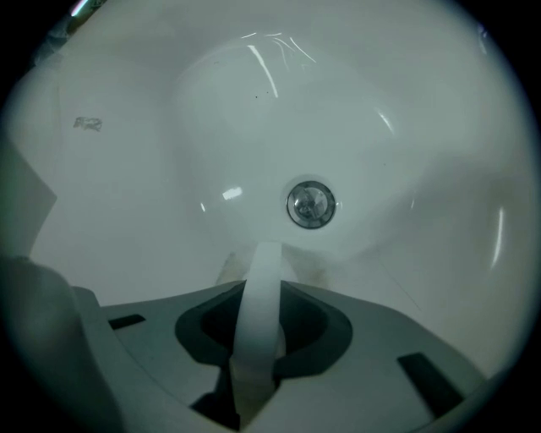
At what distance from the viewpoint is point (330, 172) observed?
168 mm

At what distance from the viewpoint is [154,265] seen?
0.198 metres

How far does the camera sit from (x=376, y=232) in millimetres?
153

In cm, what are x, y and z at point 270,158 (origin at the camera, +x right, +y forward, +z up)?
(0.1, 18.3, 9.2)

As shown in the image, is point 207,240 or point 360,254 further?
point 207,240

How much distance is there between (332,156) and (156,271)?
37.6 centimetres

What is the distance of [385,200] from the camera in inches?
5.88

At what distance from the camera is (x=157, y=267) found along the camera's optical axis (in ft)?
0.646

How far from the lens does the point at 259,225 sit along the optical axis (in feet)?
0.608

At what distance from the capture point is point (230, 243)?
7.47 inches

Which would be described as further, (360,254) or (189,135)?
(189,135)

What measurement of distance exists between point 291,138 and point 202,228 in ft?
0.661

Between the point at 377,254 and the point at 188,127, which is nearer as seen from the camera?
the point at 377,254

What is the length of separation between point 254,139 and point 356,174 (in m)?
0.166

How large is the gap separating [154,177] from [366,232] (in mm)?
393

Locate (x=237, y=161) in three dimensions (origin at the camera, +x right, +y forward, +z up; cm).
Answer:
(-5.2, 19.1, 9.3)

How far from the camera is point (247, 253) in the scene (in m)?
0.184

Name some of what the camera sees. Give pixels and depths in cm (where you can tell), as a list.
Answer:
- drain [311,205]: 17.4 cm
- white cloth strip [259,305]
